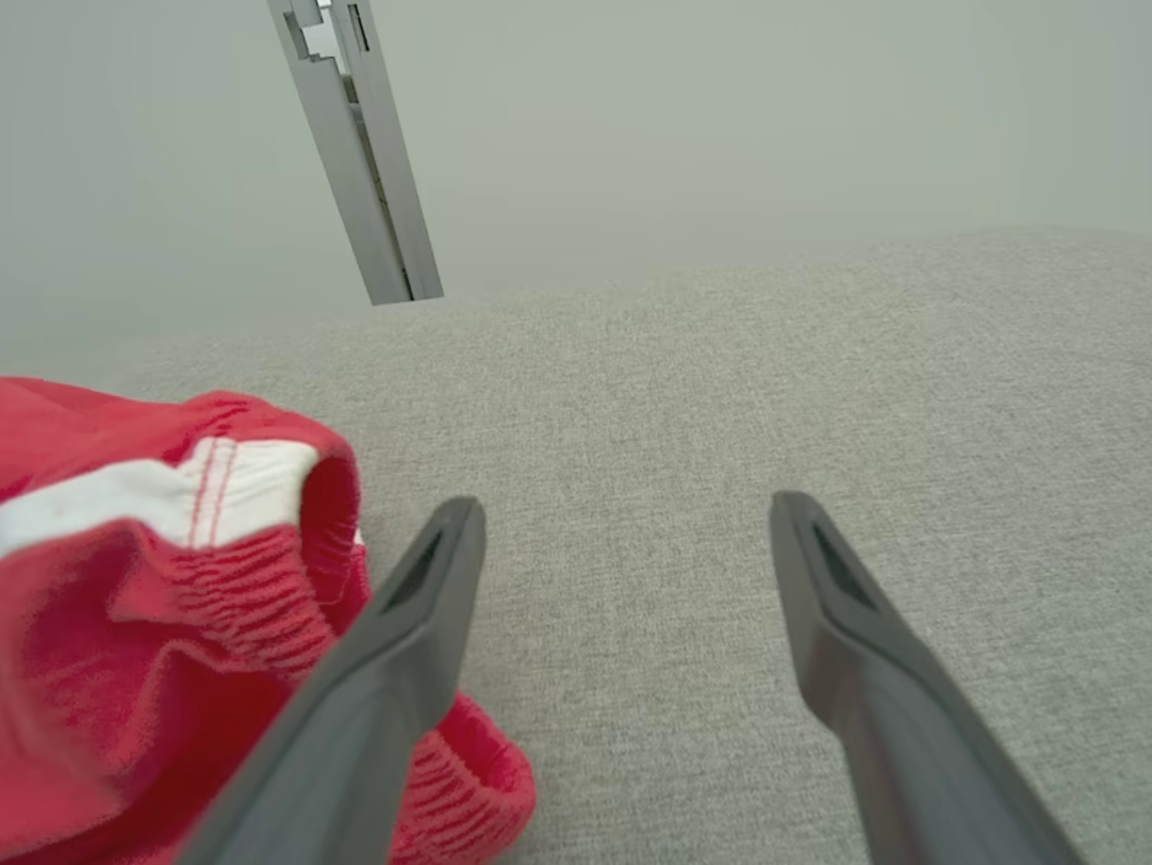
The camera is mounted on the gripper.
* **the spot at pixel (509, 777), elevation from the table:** 0.02 m.
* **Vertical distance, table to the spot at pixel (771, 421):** 0.00 m.
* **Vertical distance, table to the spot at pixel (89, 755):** 0.04 m.
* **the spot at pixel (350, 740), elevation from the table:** 0.10 m.
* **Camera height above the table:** 0.16 m.
